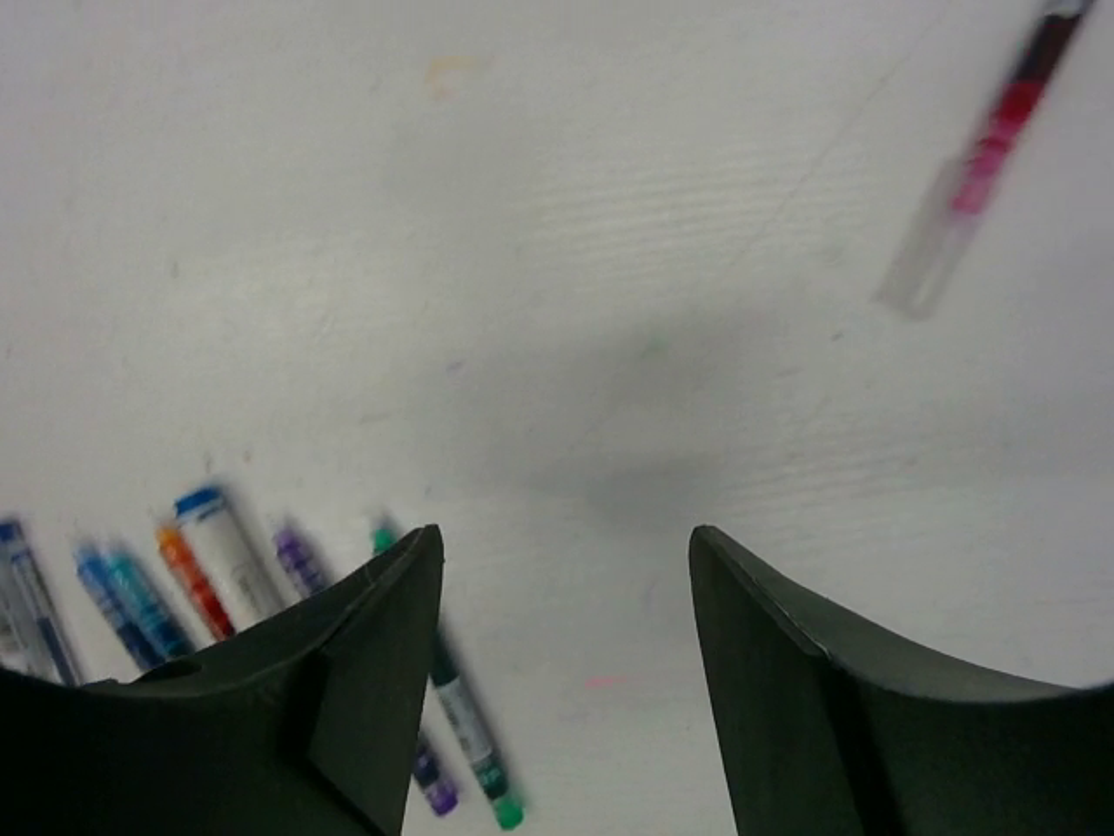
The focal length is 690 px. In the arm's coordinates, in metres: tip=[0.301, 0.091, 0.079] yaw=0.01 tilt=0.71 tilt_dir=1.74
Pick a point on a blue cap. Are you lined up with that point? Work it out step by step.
Blue cap: pixel (206, 495)
Going straight down, the gripper lands at: (596, 447)
Error right in the image: about -0.128 m
Error up in the image: about -0.018 m
Image right, in the arm's axes = (cos(yaw), sin(yaw)) = (cos(0.01), sin(0.01)) = (1.000, 0.010)
Image up, in the arm's axes = (-sin(yaw), cos(yaw)) = (-0.010, 1.000)
Move = error right * image right + error up * image up = -0.128 * (1.000, 0.010) + (-0.018) * (-0.010, 1.000) = (-0.128, -0.019) m
Goal = tip + move = (0.301, 0.091) + (-0.128, -0.019) = (0.173, 0.072) m
Length of the move = sqrt((-0.128)^2 + (-0.019)^2) = 0.129 m
Lined up (within 0.02 m)? 0.129 >= 0.02, so no
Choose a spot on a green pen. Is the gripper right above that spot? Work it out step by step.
Green pen: pixel (449, 687)
Going straight down, the gripper lands at: (596, 447)
Error right in the image: about -0.049 m
Error up in the image: about -0.086 m
Image right, in the arm's axes = (cos(yaw), sin(yaw)) = (cos(0.01), sin(0.01)) = (1.000, 0.010)
Image up, in the arm's axes = (-sin(yaw), cos(yaw)) = (-0.010, 1.000)
Move = error right * image right + error up * image up = -0.049 * (1.000, 0.010) + (-0.086) * (-0.010, 1.000) = (-0.048, -0.086) m
Goal = tip + move = (0.301, 0.091) + (-0.048, -0.086) = (0.253, 0.005) m
Length of the move = sqrt((-0.048)^2 + (-0.086)^2) = 0.098 m
Lined up (within 0.02 m)? 0.098 >= 0.02, so no
